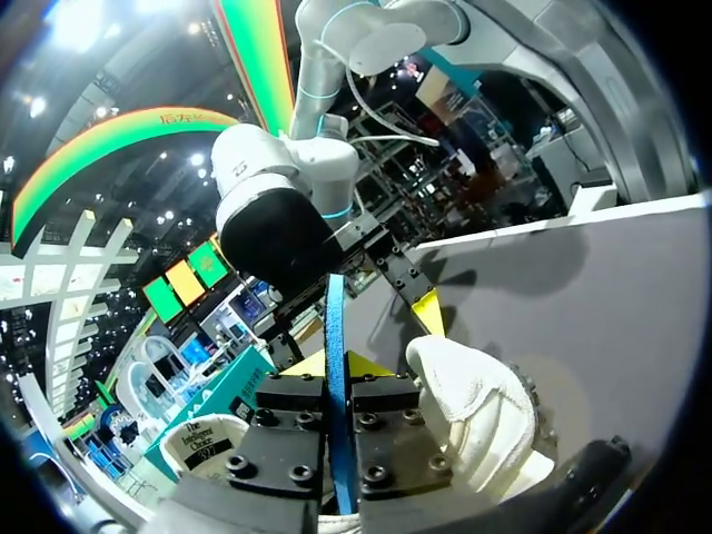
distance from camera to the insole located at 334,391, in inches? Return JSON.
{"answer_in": 3.3}
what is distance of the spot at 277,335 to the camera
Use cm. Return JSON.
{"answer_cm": 17.5}
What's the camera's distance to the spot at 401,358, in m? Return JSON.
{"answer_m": 0.328}
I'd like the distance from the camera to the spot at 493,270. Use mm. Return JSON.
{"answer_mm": 326}
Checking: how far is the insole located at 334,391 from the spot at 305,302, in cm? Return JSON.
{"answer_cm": 11.0}
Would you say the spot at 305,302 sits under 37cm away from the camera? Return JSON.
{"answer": true}
